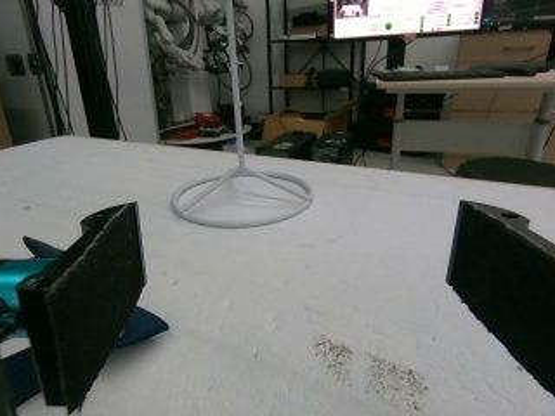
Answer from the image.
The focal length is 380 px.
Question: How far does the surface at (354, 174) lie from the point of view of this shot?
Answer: 0.429 m.

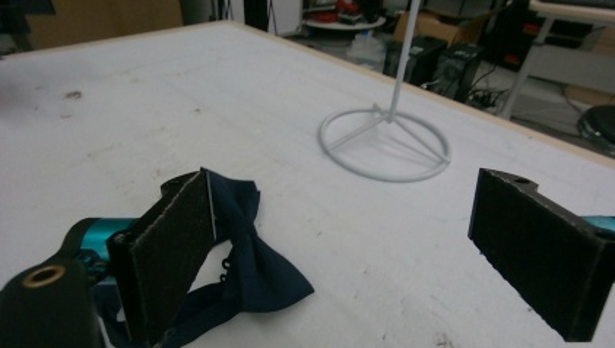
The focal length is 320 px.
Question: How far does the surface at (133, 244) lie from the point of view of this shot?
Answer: 0.060 m.

